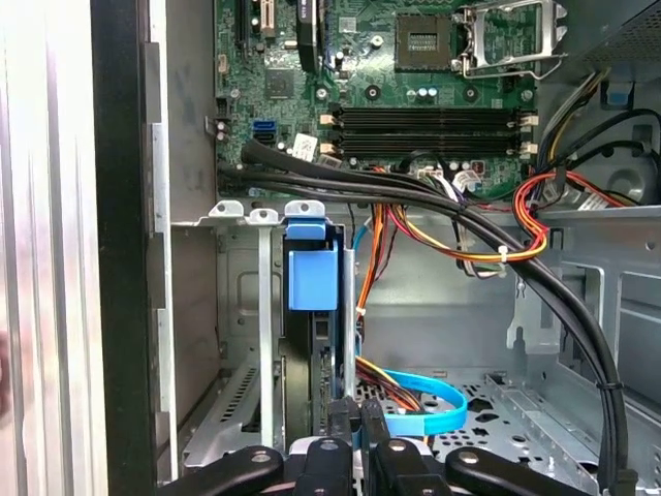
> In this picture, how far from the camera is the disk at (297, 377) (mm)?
188
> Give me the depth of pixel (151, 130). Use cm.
16.5
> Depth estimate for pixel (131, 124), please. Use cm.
15.9
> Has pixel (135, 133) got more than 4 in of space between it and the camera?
yes
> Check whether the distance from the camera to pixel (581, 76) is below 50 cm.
yes
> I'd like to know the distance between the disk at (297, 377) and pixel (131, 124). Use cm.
12.8
